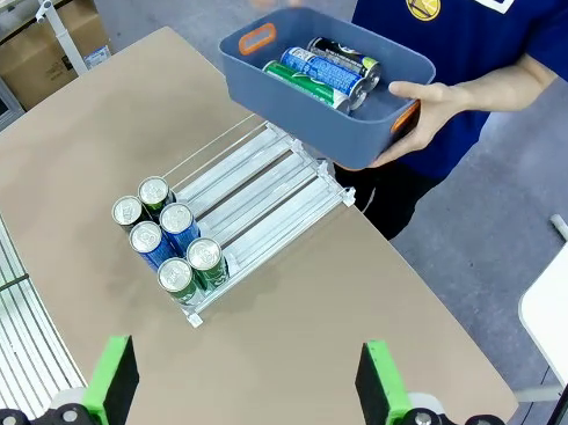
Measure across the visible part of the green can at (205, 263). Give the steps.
True size ~ 4.4 cm
Edge pixels: (195, 269), (222, 255)
Size in pixels = sqrt((222 - 195)**2 + (269 - 255)**2) = 30 px
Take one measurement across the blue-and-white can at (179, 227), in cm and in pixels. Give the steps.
True size ~ 5.0 cm
Edge pixels: (167, 236), (194, 218)
Size in pixels = sqrt((194 - 167)**2 + (236 - 218)**2) = 32 px
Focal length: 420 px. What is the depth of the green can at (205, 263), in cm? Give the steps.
Depth = focal length * true size / size in pixels = 420 * 4.4 / 30 = 61.6 cm
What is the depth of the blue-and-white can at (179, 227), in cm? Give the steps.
Depth = focal length * true size / size in pixels = 420 * 5.0 / 32 = 65.6 cm
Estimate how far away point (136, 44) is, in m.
0.98
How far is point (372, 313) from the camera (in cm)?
69.7
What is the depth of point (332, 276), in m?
0.73
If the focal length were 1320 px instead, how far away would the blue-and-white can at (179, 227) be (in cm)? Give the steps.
Depth = focal length * true size / size in pixels = 1320 * 5.0 / 32 = 206.2 cm
